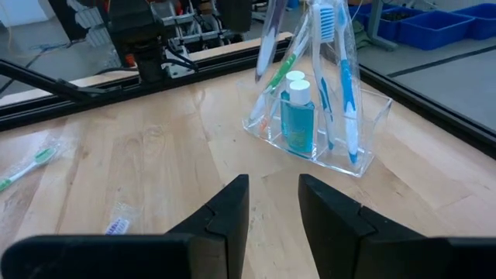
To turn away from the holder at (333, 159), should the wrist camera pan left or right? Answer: left
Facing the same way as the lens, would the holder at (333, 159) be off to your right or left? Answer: right
